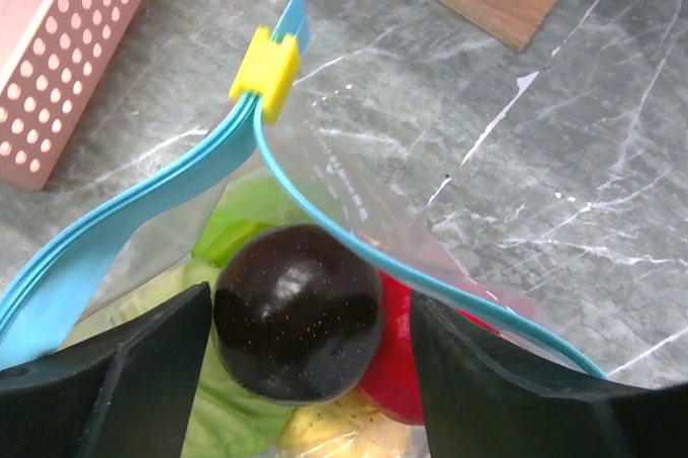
claw tip to the dark purple fruit located at x=296, y=336 distance (cm) ... 1.9
